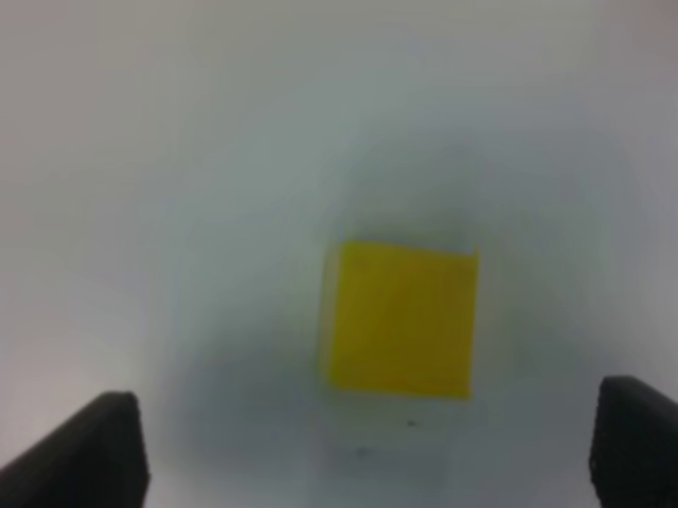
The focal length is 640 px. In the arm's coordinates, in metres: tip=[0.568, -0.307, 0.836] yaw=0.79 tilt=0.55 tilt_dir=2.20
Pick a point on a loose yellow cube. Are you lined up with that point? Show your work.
Loose yellow cube: at (400, 318)
Going straight down, the gripper lands at: (325, 393)
Error right in the image ≈ 0.017 m
Error up in the image ≈ 0.021 m
Image right, in the arm's axes = (cos(yaw), sin(yaw)) = (cos(0.79), sin(0.79)) = (0.704, 0.710)
Image up, in the arm's axes = (-sin(yaw), cos(yaw)) = (-0.710, 0.704)
Move = error right × image right + error up × image up = 0.017 × (0.704, 0.710) + 0.021 × (-0.710, 0.704) = (-0.003, 0.027) m
Goal = tip + move = (0.568, -0.307) + (-0.003, 0.027) = (0.565, -0.280) m
Length of the move = √((-0.003)² + 0.027²) = 0.027 m
Lined up (within 0.02 m)? 0.027 ≥ 0.02, so no
